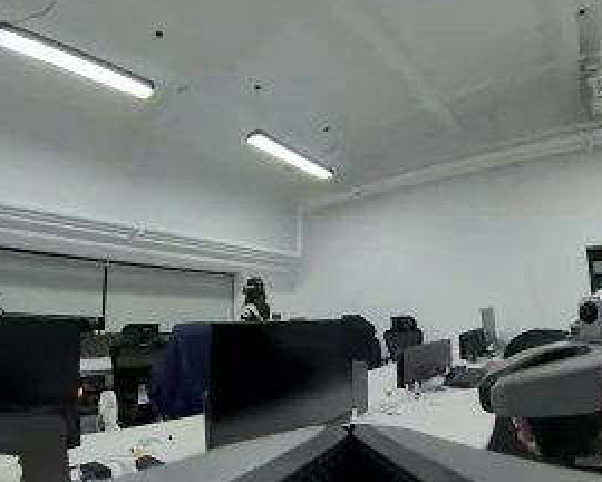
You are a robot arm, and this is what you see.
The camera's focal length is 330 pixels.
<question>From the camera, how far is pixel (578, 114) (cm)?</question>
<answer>287.5 centimeters</answer>
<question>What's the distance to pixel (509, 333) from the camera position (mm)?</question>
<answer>3077 millimeters</answer>
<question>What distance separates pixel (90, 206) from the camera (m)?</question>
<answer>3.374 meters</answer>
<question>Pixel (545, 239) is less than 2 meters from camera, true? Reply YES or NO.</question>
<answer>NO</answer>
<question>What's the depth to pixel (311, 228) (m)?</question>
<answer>5.196 meters</answer>
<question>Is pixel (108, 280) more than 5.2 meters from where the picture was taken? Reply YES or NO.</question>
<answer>NO</answer>
